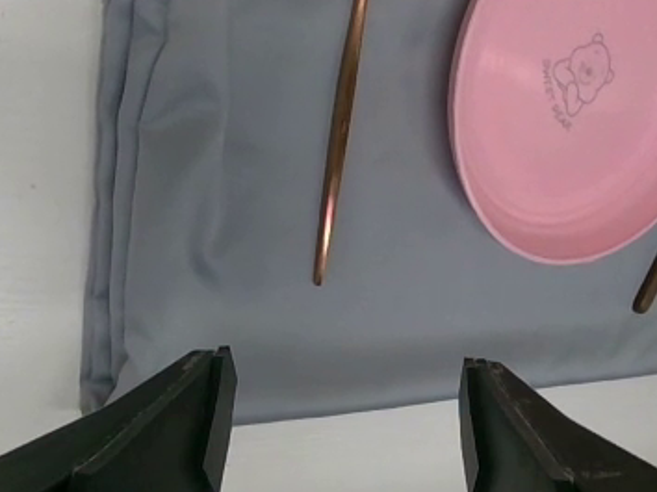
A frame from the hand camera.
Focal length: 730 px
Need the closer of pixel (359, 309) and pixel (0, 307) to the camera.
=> pixel (0, 307)
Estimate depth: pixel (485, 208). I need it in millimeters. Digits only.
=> 372
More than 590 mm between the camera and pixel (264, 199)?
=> no
